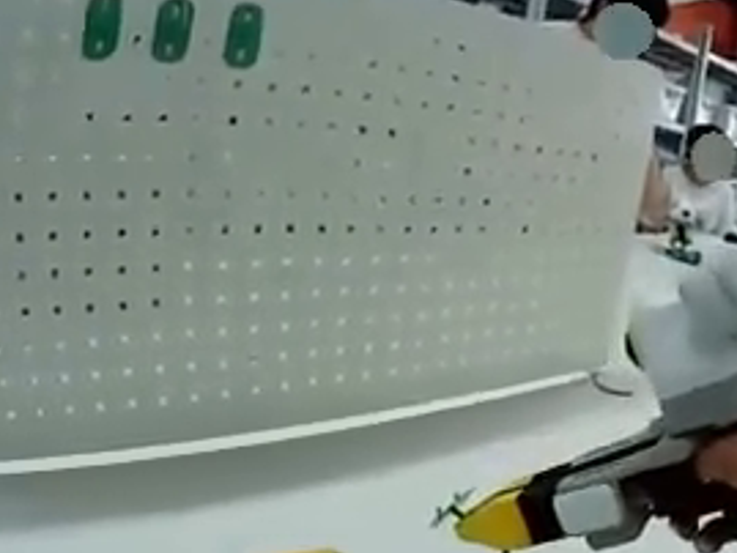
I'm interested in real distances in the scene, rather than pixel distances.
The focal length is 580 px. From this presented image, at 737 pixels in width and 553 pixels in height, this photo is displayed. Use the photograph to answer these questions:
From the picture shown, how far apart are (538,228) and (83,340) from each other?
1.374 ft

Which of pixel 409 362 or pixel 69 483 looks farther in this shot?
pixel 409 362

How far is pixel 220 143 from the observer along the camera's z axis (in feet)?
1.298

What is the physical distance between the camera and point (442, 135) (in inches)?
18.47

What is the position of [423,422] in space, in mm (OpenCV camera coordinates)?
(48, 136, 528)

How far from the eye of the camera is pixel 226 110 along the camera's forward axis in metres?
0.390

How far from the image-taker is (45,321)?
1.223ft

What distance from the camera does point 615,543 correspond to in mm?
233

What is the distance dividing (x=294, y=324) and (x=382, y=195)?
12.3cm

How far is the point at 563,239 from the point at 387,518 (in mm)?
332

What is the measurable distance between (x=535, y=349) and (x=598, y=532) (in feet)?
1.229

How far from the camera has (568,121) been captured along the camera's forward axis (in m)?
0.520

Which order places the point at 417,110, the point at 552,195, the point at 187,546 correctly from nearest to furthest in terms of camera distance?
the point at 187,546 < the point at 417,110 < the point at 552,195

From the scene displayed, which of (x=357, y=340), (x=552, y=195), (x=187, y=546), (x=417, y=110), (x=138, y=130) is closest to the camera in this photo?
(x=187, y=546)

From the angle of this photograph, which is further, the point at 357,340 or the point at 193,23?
the point at 357,340

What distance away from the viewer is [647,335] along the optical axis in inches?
9.03

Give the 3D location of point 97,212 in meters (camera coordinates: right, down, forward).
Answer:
(-0.192, -0.043, 0.371)

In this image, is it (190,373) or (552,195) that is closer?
(190,373)

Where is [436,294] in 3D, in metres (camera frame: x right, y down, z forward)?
(0.061, 0.016, 0.513)

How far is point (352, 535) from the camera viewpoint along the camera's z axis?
0.371 meters

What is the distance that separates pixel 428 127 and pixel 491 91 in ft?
0.225

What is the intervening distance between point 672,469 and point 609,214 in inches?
16.66

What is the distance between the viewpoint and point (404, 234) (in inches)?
18.93
